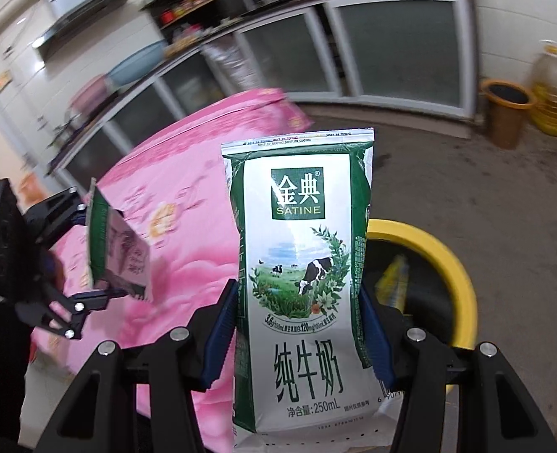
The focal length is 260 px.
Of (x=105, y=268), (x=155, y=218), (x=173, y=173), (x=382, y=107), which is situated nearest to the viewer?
(x=105, y=268)

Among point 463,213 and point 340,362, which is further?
point 463,213

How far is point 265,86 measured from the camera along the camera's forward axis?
62.46 inches

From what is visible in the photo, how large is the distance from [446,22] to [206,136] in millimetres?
945

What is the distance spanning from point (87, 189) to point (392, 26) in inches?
77.49

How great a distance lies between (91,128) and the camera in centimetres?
125.8

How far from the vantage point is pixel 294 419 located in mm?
83

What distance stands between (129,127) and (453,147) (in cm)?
193.2

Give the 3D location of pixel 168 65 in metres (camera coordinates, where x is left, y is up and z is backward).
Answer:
(0.816, 1.136, -1.470)

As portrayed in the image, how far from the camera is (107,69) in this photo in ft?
5.039

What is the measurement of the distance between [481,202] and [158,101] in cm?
197.1

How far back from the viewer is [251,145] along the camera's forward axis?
12.8 centimetres

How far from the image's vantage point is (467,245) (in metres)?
0.683

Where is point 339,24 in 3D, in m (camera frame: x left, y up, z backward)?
(-0.254, 0.907, -0.877)

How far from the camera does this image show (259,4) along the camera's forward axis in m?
1.196

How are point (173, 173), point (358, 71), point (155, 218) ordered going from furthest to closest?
1. point (358, 71)
2. point (173, 173)
3. point (155, 218)

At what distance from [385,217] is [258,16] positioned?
1.268 metres

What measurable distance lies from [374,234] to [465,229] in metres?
0.639

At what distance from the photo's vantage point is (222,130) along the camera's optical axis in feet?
1.975

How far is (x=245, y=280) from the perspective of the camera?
10.8 cm

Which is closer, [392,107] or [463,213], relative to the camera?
[463,213]

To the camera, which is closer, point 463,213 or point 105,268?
point 105,268

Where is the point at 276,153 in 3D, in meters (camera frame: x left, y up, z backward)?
(0.001, 0.036, -0.123)
